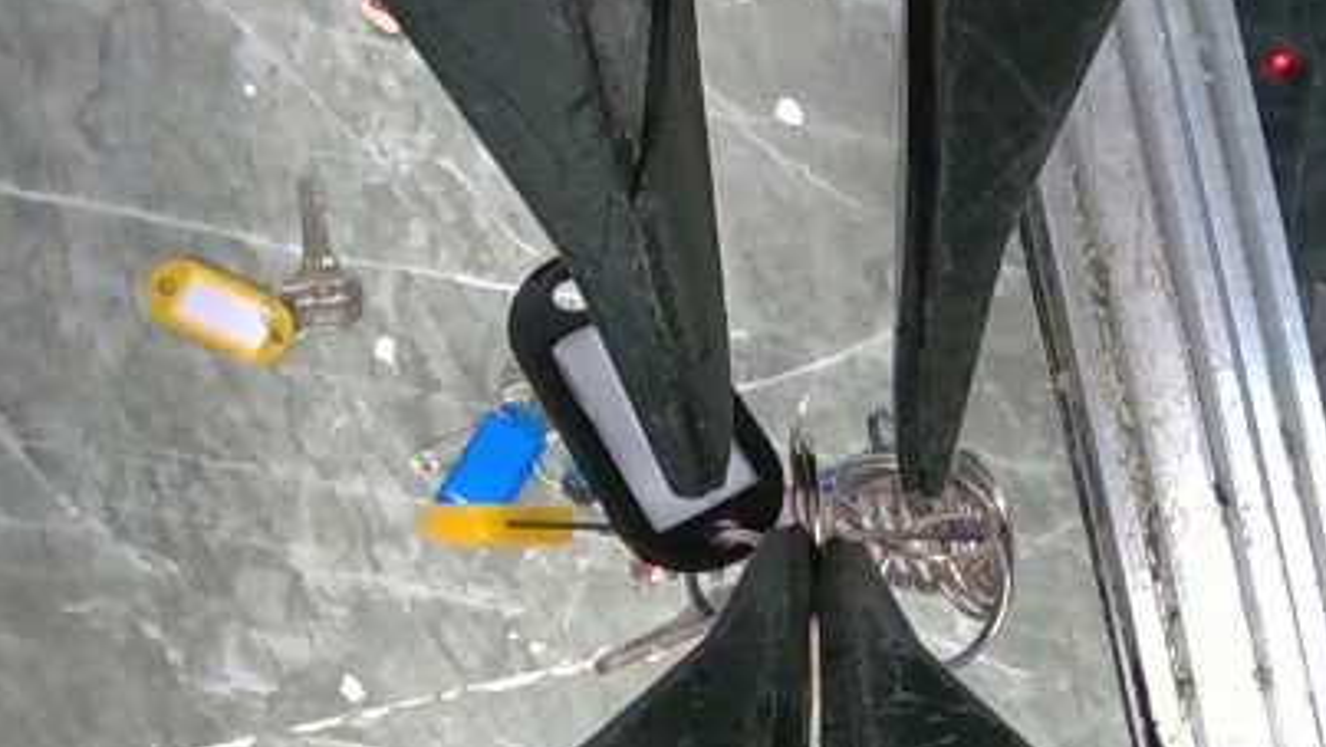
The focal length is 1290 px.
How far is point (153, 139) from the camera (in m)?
0.42
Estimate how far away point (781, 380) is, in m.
0.45
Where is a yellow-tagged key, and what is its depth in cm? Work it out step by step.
Position in the image: (195, 301)
Edge pixels: (153, 280), (288, 341)
Apparent size = sqrt((288 - 153)^2 + (341 - 280)^2) = 148 px
Physical size: about 4.8 cm
Distance = focal length * physical size / apparent size = 1290 * 4.8 / 148 = 41.8 cm
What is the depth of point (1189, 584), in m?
0.46
